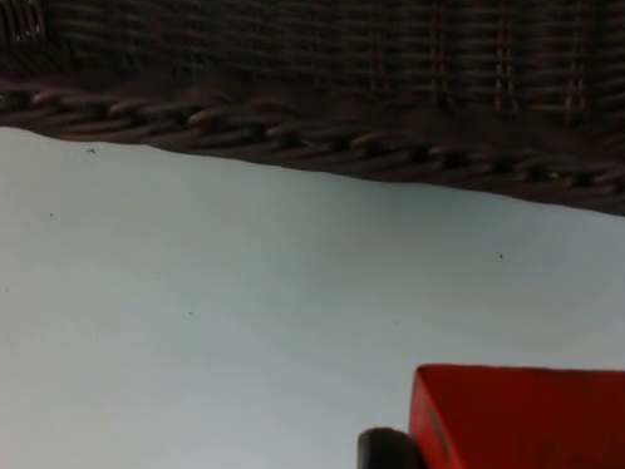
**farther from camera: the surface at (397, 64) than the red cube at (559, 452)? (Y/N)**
Y

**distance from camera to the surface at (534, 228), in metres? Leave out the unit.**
0.283

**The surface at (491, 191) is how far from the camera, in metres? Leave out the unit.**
0.233

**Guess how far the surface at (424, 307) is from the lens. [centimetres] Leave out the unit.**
28.0

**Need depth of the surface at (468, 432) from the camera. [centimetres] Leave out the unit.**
9.8

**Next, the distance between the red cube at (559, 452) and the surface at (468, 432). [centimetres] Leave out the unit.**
1.1

